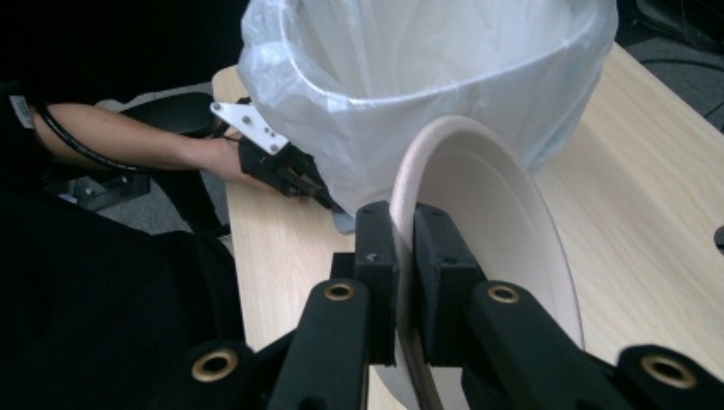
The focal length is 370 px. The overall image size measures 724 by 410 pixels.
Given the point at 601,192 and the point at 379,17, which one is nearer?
the point at 379,17

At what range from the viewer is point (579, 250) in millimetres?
395

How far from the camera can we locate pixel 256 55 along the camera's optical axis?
0.252 metres

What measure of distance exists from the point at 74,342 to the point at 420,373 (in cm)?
42.6

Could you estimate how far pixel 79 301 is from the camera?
38.9 cm

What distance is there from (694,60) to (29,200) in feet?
6.414

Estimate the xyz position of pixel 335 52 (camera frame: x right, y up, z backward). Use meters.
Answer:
(-0.023, 0.134, -0.326)

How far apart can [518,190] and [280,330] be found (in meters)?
0.300

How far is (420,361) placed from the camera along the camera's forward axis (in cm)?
8.5

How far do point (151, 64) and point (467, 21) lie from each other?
1245 mm

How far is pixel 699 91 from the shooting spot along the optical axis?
4.317 ft

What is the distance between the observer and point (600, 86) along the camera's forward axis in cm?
50.3

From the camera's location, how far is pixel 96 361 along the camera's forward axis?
0.371 metres

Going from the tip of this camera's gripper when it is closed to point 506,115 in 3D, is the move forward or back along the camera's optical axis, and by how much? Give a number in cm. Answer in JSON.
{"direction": "forward", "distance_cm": 11.9}

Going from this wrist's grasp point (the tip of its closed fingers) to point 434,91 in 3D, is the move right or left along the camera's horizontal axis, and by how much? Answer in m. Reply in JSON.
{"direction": "right", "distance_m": 0.032}

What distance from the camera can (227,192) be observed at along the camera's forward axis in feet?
1.647

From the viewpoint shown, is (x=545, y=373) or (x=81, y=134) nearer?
(x=545, y=373)

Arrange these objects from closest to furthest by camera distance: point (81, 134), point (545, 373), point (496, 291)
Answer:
point (545, 373)
point (496, 291)
point (81, 134)

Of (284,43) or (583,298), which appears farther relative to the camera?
(583,298)

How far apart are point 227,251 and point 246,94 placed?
24.9 centimetres

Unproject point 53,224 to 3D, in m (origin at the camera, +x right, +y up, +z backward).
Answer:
(-0.347, -0.022, -0.415)

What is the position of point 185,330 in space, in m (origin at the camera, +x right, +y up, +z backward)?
(-0.204, -0.145, -0.427)

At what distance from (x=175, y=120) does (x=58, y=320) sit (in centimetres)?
28.5

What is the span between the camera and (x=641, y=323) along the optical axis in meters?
0.351

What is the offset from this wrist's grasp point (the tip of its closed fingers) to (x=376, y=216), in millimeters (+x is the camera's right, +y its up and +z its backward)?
(-5, 3, 9)

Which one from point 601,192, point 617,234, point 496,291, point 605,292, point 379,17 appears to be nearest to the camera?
point 496,291

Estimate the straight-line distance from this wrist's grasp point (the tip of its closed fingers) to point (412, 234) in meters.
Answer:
0.011
